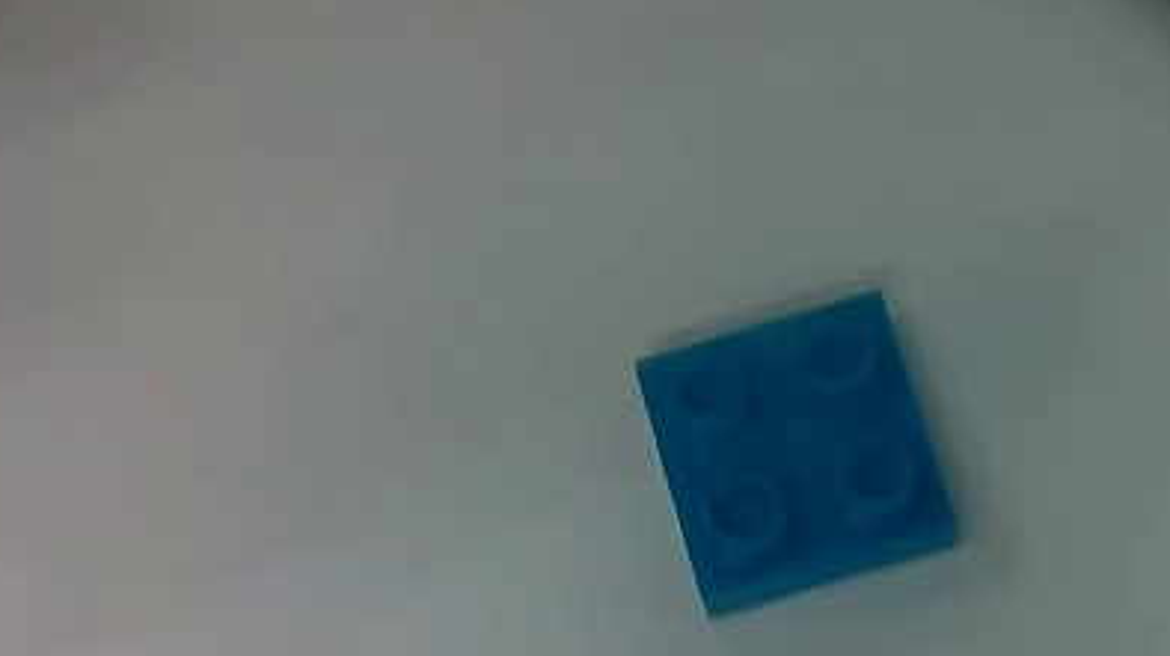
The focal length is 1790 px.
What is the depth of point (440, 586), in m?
0.219
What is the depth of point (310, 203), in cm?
23.6
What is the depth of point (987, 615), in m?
0.214
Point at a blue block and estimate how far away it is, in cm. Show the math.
Position in the image: (800, 461)
Endpoints: (758, 324), (835, 579)
Span in the image = sqrt((835 - 758)^2 + (579 - 324)^2) = 266 px
Real span: about 3.3 cm
Depth = focal length * real span / span in the image = 1790 * 3.3 / 266 = 22.2 cm
